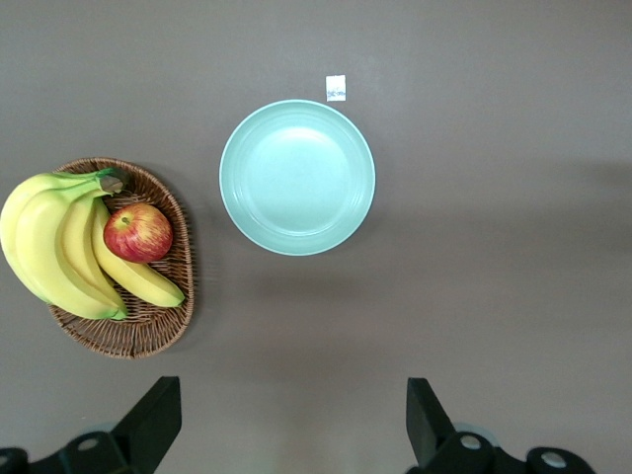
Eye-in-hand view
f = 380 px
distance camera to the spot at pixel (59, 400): 60 cm
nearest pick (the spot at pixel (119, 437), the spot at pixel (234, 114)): the spot at pixel (119, 437)
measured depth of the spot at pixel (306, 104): 46 cm
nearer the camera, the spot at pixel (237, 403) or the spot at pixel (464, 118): the spot at pixel (464, 118)
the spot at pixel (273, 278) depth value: 55 cm
